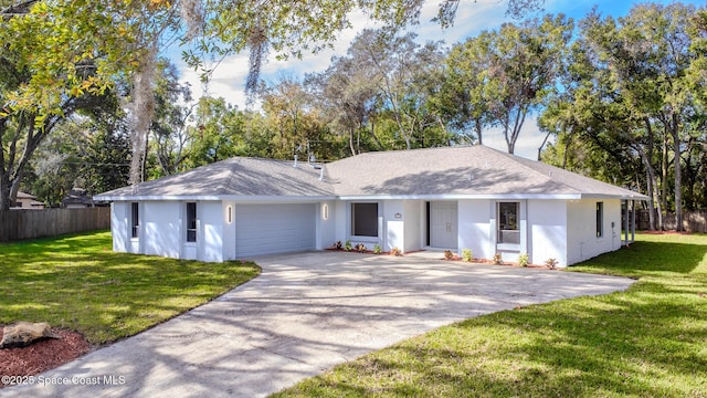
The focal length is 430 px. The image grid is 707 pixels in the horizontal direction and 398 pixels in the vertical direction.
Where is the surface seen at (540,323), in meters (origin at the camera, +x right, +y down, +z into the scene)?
(2.92, 1.94, 6.78)

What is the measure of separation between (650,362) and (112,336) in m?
7.20

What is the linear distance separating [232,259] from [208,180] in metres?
3.37

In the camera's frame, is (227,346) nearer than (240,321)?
Yes

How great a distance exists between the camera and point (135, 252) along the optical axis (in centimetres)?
1653

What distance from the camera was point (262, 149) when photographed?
118 ft

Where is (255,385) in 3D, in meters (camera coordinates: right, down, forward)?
(-1.06, 2.02, 4.72)

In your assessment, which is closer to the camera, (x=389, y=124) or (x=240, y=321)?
(x=240, y=321)

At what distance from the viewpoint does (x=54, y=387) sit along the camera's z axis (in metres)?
4.74

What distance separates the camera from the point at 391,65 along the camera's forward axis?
31531mm

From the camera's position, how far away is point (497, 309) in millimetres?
7867

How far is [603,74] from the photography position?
27.1m

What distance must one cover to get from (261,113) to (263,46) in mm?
32020

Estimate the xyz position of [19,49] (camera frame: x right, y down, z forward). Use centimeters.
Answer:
(-504, -226, 655)

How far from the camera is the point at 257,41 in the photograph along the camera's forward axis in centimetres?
695

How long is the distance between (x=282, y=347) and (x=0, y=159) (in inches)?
875

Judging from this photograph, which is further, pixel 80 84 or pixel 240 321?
pixel 240 321

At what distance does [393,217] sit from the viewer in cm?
1642

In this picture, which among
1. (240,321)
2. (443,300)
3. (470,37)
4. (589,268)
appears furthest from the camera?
(470,37)

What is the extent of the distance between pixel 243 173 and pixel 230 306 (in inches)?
371

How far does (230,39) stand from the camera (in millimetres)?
7172

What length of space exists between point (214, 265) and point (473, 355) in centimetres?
964

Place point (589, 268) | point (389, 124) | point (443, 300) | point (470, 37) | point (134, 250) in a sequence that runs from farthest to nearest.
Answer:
point (389, 124), point (470, 37), point (134, 250), point (589, 268), point (443, 300)
